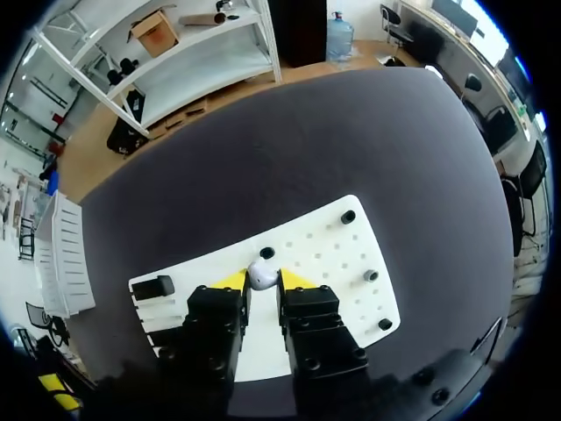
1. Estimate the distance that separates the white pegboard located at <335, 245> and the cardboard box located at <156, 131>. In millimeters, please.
1523 mm
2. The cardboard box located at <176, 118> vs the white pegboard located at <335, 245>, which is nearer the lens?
the white pegboard
